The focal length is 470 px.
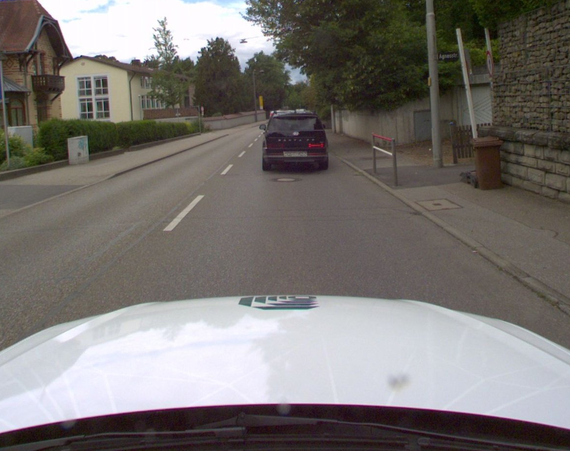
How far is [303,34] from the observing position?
1987 cm

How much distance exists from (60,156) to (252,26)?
10.00 m

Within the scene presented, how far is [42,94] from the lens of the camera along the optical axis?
32003mm

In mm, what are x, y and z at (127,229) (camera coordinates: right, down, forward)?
(-2267, 40, 6935)

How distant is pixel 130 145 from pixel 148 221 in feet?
68.5

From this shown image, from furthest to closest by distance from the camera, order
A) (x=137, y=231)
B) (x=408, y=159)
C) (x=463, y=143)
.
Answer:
1. (x=408, y=159)
2. (x=463, y=143)
3. (x=137, y=231)

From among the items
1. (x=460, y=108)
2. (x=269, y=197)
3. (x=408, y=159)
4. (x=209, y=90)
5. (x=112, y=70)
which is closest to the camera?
(x=269, y=197)

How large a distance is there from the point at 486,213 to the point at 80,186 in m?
10.4

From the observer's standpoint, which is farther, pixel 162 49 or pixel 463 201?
pixel 162 49

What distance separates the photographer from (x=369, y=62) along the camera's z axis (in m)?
18.3

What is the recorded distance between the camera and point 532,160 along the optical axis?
7.80m

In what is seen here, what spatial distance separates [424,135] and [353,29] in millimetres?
5675

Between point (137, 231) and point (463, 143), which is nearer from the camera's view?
point (137, 231)

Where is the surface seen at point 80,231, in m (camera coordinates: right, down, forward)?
(-3.05, 0.06, 7.19)

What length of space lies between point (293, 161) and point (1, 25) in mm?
29737

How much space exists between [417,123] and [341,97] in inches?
136

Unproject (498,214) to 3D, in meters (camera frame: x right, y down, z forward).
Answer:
(3.00, -0.19, 6.93)

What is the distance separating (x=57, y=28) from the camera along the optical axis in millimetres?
33080

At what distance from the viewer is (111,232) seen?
6.82 m

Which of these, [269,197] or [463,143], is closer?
[269,197]

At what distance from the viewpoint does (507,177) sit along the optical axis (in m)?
8.80

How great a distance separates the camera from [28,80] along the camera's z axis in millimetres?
31323

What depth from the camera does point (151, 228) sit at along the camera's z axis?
679 centimetres
